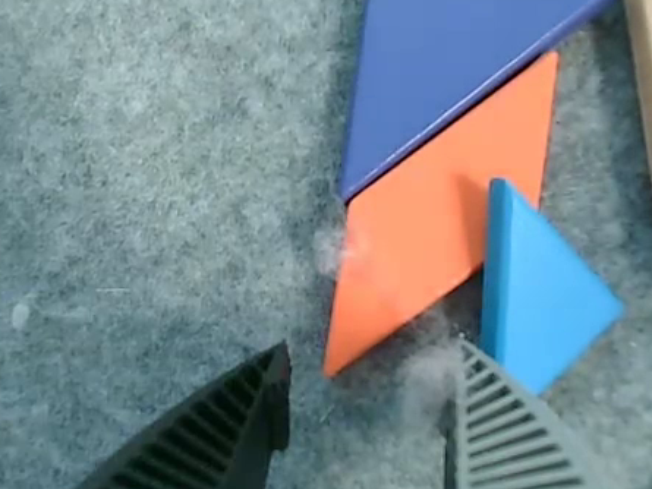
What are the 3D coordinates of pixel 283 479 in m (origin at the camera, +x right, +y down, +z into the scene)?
(-0.009, 0.048, 0.133)

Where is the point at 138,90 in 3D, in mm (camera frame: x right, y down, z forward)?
(-42, -35, 148)

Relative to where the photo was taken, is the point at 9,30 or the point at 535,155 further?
the point at 9,30

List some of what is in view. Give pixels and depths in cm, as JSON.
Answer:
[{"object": "orange parallelogram", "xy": [422, 246], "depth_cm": 12.5}, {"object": "dark blue triangle", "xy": [453, 50], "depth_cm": 12.9}, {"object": "light blue triangle", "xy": [539, 292], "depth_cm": 11.6}]

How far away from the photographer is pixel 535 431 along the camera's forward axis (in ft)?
0.303

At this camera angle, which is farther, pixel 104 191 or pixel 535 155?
pixel 104 191

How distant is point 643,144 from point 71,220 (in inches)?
4.74

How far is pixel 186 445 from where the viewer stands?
0.327 feet

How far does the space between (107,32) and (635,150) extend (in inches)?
4.54

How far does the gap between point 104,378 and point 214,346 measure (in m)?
0.026

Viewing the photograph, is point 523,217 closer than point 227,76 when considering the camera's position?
Yes

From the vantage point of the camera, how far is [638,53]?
12.7 cm

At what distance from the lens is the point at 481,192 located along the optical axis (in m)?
0.125

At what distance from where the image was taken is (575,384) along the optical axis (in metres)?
0.127

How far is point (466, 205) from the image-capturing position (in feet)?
0.410

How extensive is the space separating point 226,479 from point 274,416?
2.3 cm

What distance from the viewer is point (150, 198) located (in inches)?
5.71

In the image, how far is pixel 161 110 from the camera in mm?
147
